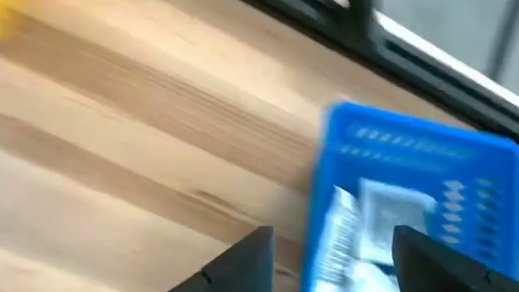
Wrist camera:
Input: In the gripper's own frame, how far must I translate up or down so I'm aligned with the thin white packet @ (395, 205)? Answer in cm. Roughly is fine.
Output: down: 4 centimetres
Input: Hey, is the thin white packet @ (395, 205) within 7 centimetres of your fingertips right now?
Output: no
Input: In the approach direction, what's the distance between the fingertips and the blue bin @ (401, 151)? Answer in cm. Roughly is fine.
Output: about 10 centimetres
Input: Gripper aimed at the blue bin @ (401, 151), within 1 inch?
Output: no
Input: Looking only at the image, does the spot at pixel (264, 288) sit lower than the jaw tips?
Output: yes
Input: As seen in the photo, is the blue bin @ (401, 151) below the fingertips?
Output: no
